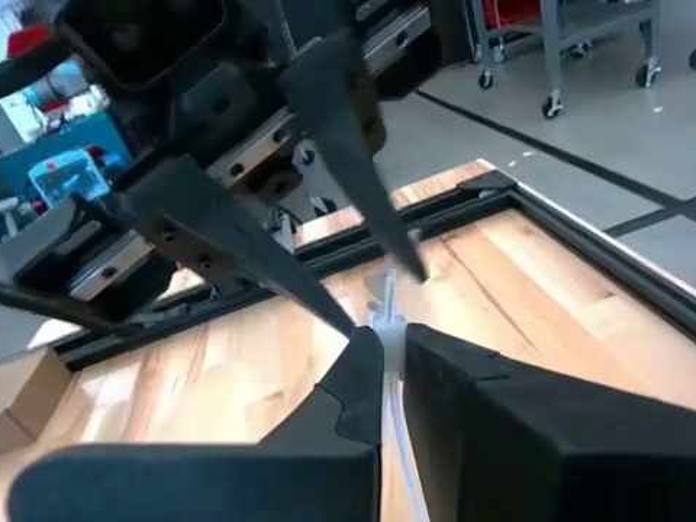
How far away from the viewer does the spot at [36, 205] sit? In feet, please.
7.2 feet
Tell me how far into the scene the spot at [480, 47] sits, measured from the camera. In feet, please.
11.7 feet
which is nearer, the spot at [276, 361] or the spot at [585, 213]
The spot at [276, 361]
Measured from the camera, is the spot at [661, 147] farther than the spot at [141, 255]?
Yes
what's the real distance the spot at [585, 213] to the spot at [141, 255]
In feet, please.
6.4 feet
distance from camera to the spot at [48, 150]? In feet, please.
6.9 feet
